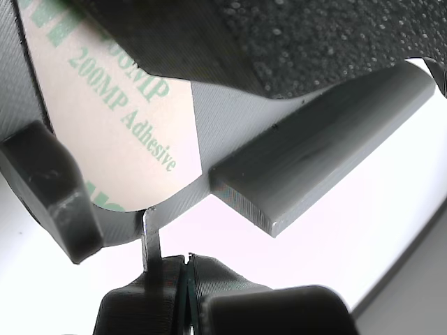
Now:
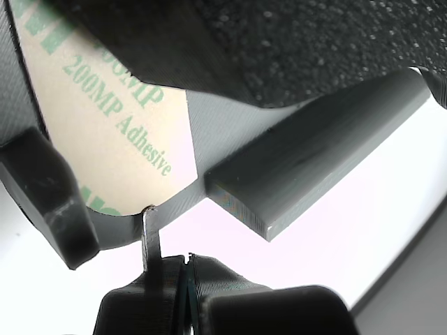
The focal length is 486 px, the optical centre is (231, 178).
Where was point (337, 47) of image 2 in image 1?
[347, 37]
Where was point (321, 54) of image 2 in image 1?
[331, 44]
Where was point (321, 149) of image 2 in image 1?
[326, 145]
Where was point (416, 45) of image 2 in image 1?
[425, 35]
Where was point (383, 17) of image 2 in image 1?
[393, 7]
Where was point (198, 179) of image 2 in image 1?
[203, 175]
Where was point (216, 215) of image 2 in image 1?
[218, 214]
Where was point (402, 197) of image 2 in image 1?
[403, 196]
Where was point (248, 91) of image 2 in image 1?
[257, 80]
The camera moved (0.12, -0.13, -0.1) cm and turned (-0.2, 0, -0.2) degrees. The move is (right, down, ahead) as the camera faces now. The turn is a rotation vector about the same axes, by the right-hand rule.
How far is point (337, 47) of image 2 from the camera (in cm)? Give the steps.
Same point in image 1: (347, 37)
Lens distortion: too large to triangulate
Estimated depth: about 5.6 cm
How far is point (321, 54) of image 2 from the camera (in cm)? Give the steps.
Same point in image 1: (331, 44)
Lens distortion: too large to triangulate
Estimated depth: about 5.7 cm
